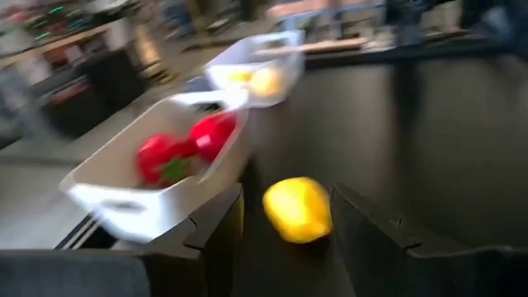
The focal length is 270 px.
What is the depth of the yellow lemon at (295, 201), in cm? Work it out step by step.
Actual size ~ 5.6 cm
Endpoints: (288, 179), (309, 241)
Size in pixels = sqrt((309 - 288)**2 + (241 - 179)**2) = 65 px
Distance = focal length * actual size / size in pixels = 270 * 5.6 / 65 = 23.3 cm
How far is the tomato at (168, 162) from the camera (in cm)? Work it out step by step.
Actual size ~ 6.2 cm
Endpoints: (137, 153), (189, 168)
Size in pixels = sqrt((189 - 137)**2 + (168 - 153)**2) = 54 px
Distance = focal length * actual size / size in pixels = 270 * 6.2 / 54 = 31.0 cm
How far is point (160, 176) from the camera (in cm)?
31.3
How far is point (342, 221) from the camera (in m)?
0.091
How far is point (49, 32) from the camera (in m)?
2.950
